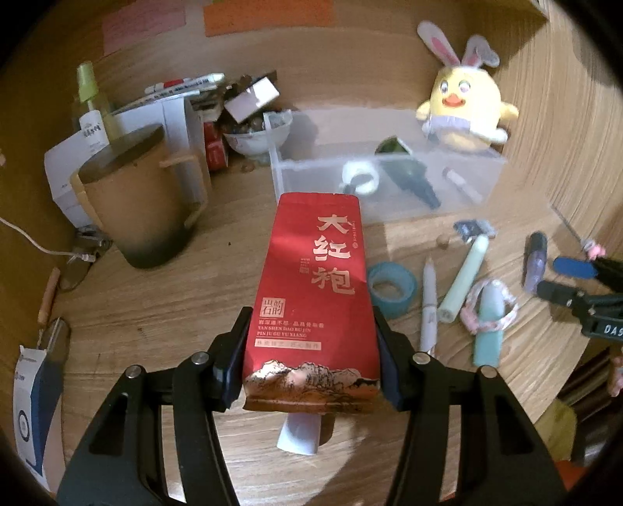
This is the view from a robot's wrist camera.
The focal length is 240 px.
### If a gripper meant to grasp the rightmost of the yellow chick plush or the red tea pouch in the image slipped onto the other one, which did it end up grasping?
The red tea pouch

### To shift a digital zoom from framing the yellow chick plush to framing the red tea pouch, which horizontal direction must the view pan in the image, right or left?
Left

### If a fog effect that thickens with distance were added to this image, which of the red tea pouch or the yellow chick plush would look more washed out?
The yellow chick plush

